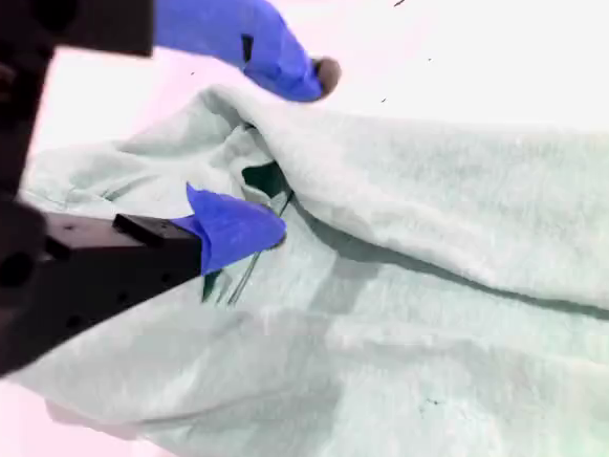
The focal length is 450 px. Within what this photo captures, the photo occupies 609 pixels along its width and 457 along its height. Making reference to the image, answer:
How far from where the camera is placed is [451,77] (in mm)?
165

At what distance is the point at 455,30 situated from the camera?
17.4 centimetres

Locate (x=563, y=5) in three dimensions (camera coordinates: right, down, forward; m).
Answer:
(0.090, -0.085, 0.155)

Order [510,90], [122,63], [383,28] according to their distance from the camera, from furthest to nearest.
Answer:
[122,63]
[383,28]
[510,90]

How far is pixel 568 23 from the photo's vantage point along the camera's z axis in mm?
151

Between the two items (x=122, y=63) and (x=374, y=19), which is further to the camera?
(x=122, y=63)

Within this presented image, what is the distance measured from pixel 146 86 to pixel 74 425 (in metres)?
0.19

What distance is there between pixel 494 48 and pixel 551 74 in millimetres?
26

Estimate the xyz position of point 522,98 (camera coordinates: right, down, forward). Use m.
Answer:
(0.072, -0.047, 0.146)

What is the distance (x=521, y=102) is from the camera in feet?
0.48

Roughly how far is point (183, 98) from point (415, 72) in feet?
0.42

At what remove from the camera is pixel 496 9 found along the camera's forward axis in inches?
6.66

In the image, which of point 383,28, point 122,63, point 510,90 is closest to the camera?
point 510,90

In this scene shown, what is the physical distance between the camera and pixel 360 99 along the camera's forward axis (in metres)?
0.18

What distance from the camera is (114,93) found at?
11.04 inches

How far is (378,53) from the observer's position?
18.8cm

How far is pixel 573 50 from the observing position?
0.477 ft

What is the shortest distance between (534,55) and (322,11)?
10.9 centimetres

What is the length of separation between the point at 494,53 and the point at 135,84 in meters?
0.20

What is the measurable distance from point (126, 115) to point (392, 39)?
0.514ft

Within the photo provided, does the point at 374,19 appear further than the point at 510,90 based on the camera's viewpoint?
Yes

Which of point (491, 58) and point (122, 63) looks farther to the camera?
point (122, 63)

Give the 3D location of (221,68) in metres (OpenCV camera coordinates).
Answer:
(-0.043, -0.092, 0.240)
